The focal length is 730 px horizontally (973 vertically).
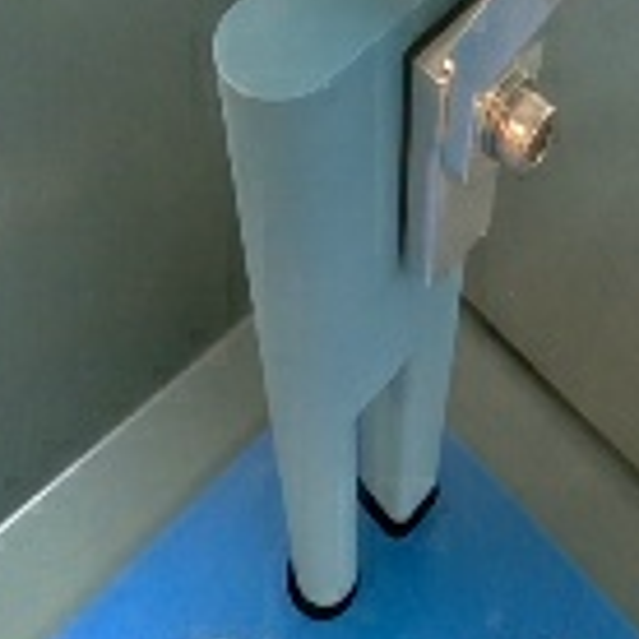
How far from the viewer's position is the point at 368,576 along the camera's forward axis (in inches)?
8.74

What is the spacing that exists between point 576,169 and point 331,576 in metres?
0.181

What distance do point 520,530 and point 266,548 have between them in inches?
3.20

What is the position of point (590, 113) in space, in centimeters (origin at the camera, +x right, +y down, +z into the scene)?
(11.6, -6.6, 30.3)

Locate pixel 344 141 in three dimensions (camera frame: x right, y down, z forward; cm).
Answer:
(0.4, -2.2, 11.8)

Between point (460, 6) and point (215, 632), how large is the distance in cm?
15.4

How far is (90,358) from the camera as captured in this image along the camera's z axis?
297 mm

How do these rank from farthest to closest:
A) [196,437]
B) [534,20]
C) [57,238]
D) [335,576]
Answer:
[196,437] > [57,238] > [335,576] > [534,20]

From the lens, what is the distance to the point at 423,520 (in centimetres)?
23.1

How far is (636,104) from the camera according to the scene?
29.1cm

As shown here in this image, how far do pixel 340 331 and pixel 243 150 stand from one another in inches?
1.56

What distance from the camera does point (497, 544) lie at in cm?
22.6

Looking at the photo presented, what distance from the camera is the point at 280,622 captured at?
8.50 inches

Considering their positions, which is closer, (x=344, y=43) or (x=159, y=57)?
(x=344, y=43)

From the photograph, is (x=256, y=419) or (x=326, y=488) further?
(x=256, y=419)

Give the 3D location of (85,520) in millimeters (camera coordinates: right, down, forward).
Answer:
(-92, 60, 291)

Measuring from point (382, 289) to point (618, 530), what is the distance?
181 millimetres

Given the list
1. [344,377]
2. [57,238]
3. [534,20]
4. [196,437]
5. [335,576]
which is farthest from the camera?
[196,437]

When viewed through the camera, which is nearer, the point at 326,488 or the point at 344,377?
the point at 344,377

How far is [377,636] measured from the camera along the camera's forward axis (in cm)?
21.3

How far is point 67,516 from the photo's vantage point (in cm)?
29.2

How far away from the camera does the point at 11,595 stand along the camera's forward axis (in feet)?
0.907

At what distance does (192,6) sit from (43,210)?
80 mm
